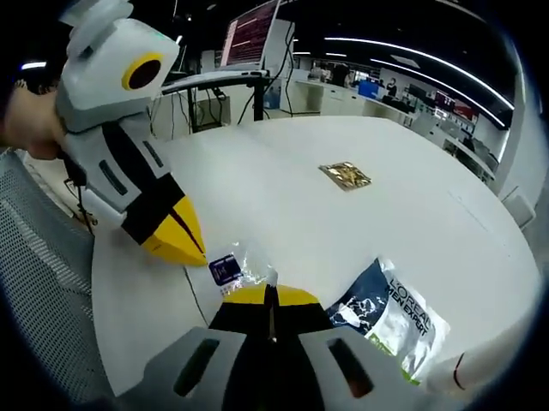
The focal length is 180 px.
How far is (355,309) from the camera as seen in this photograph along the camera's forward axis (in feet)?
0.352

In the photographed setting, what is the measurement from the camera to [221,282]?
128 mm

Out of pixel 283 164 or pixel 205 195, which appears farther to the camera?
pixel 283 164

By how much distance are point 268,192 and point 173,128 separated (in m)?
1.761

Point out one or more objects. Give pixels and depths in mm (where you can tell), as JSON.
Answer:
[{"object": "table", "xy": [283, 197], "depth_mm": 207}, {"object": "gold packet", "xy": [346, 176], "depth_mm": 251}, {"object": "clear sachet", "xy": [236, 268]}]

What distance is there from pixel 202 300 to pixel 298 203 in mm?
139

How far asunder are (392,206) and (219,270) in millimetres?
222

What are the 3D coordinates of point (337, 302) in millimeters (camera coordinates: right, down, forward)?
(48, 71, 114)

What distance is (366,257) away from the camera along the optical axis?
148 mm

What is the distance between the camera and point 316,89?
2.973 metres

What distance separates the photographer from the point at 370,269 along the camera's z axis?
131mm

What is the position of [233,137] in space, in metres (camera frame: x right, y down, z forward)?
(-0.077, -0.140, 0.344)

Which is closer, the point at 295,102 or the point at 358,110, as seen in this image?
the point at 358,110

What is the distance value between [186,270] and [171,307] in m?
0.036

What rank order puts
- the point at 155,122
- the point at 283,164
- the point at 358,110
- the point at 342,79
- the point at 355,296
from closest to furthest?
the point at 355,296
the point at 283,164
the point at 155,122
the point at 358,110
the point at 342,79

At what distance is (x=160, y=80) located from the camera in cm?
8.4

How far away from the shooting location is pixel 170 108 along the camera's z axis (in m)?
1.329

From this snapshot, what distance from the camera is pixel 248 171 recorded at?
246 millimetres
